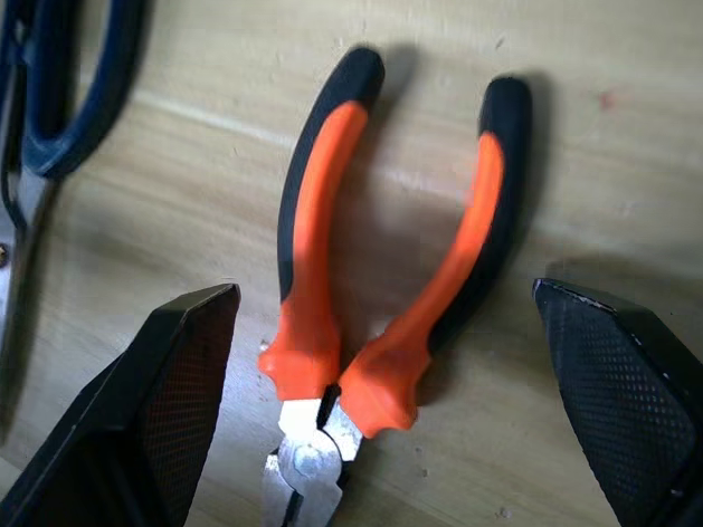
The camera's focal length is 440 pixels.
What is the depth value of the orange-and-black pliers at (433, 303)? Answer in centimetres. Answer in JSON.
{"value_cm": 10.6}
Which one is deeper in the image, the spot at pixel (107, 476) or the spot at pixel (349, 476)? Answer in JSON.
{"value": "spot at pixel (349, 476)"}
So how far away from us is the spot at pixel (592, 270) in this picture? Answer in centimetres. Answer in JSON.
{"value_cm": 10.7}
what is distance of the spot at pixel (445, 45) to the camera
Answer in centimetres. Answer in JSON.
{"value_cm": 11.8}
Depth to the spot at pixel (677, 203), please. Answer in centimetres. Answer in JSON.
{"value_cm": 10.2}
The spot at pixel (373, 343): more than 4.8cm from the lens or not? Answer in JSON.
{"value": true}
